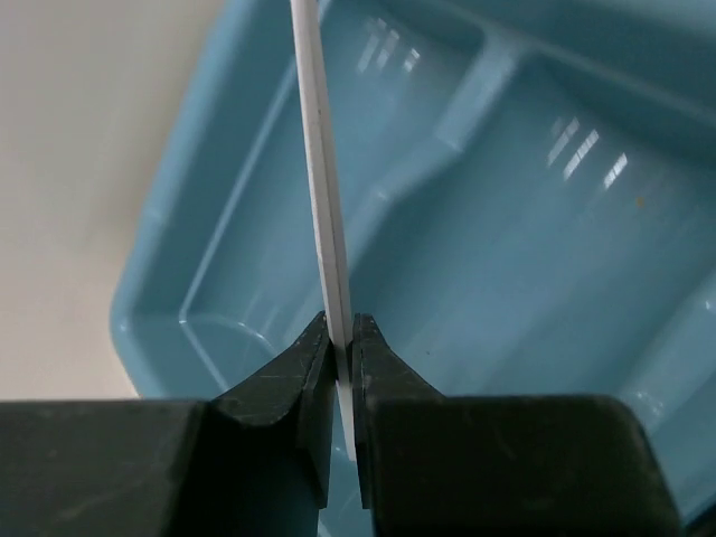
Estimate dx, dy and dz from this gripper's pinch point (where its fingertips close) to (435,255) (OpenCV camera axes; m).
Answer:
(0.043, -0.026, 0.072)

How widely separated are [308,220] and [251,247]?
0.047 m

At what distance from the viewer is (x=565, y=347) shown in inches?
8.05

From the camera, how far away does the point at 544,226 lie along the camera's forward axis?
0.671 ft

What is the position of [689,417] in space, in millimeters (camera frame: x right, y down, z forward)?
(128, 56, 169)

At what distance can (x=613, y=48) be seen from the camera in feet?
0.459

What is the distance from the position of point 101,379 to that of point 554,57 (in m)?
0.404

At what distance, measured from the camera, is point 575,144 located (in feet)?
0.630

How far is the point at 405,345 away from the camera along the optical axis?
0.793ft

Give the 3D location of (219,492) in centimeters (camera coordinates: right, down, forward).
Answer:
(-1.3, 2.0, 4.0)

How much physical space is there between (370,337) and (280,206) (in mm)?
188

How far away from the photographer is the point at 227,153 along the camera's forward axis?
0.846ft

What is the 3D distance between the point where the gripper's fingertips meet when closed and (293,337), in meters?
0.160

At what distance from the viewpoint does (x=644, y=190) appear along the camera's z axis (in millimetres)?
184

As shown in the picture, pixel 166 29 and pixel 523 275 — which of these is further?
pixel 166 29

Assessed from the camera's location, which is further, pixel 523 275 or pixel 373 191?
pixel 523 275

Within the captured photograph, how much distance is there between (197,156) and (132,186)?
0.068m

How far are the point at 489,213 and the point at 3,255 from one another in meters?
0.284

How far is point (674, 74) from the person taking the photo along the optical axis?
131 mm

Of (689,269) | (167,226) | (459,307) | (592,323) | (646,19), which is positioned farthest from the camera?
(167,226)

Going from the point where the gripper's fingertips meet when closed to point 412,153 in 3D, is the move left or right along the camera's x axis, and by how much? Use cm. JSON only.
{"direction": "right", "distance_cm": 2.8}

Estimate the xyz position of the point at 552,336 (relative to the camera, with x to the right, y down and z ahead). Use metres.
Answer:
(0.091, 0.029, 0.208)

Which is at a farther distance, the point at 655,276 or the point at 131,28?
the point at 131,28

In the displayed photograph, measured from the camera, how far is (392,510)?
0.098 ft

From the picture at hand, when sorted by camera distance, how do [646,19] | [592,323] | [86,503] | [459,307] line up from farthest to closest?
[459,307] > [592,323] > [646,19] > [86,503]

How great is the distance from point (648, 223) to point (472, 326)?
3.59 inches

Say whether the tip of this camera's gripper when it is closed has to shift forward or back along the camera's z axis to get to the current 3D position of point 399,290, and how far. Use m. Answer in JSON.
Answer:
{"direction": "forward", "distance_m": 0.078}
